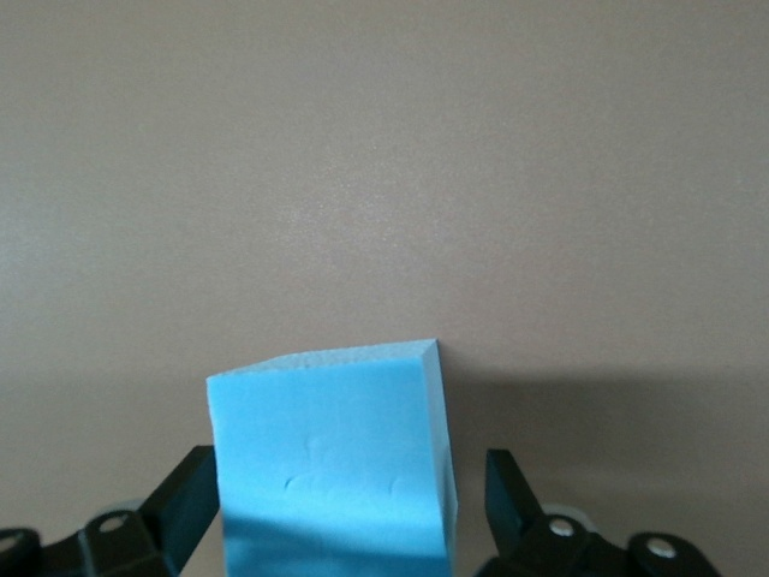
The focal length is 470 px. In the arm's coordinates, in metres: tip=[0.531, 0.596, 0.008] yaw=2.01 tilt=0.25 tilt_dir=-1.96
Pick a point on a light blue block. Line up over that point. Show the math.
Light blue block: pixel (332, 438)
Going straight down, the gripper lands at: (356, 459)
Offset right in the image ≈ 0.006 m, ignoring height (the point only appears left of the landing spot because of the viewpoint)
Offset up in the image ≈ 0.020 m
Image right, in the arm's axes = (cos(yaw), sin(yaw)) = (cos(2.01), sin(2.01)) = (-0.425, 0.905)
Image up, in the arm's axes = (-sin(yaw), cos(yaw)) = (-0.905, -0.425)
Move = offset right × image right + offset up × image up = 0.006 × (-0.425, 0.905) + 0.020 × (-0.905, -0.425) = (-0.021, -0.003) m
New position = tip + move = (0.531, 0.596) + (-0.021, -0.003) = (0.510, 0.593) m
Distance to move = √((-0.021)² + (-0.003)²) = 0.021 m
Lined up before moving (within 0.02 m)? 0.021 ≥ 0.02, so no
